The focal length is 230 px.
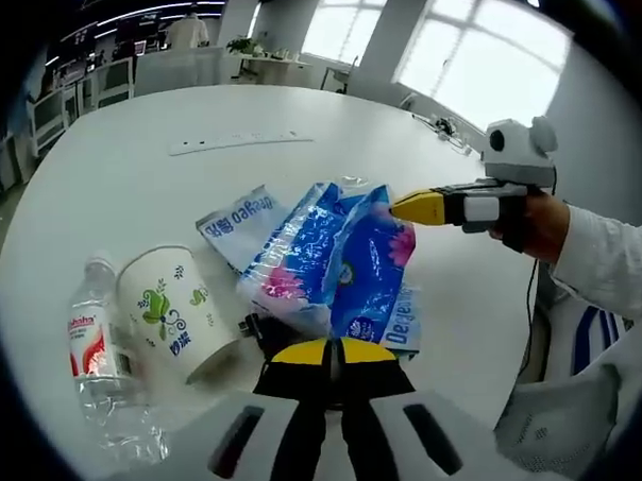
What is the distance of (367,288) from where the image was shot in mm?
160

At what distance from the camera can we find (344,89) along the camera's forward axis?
2449mm

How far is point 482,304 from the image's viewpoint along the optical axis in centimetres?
25.6

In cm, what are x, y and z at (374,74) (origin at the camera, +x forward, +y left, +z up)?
(232.8, -67.7, 221.6)

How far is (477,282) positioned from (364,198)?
0.253m

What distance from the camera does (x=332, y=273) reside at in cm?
14.6

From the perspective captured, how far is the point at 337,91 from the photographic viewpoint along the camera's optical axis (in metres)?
2.541

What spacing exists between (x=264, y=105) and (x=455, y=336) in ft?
2.300

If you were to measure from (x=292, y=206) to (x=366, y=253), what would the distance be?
0.472 feet

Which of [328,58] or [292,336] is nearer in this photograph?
[292,336]

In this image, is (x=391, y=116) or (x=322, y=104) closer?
(x=322, y=104)

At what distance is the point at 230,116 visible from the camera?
453mm

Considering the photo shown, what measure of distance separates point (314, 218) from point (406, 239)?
84mm

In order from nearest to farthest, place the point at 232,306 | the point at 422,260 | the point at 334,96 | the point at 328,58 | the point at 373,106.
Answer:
the point at 232,306 < the point at 422,260 < the point at 334,96 < the point at 373,106 < the point at 328,58

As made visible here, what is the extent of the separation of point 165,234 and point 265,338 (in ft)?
0.519

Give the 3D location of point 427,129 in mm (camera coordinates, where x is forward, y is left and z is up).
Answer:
(1104, -625, 668)

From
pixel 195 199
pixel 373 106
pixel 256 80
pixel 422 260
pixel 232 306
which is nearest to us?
pixel 232 306

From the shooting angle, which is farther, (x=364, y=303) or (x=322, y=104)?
(x=322, y=104)

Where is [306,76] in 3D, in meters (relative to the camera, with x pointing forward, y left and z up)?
(2.740, 0.259, 2.479)

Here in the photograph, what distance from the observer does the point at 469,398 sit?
0.156 metres

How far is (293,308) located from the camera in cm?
12.8

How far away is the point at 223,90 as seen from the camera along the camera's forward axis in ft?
2.035

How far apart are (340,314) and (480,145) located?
2.356m
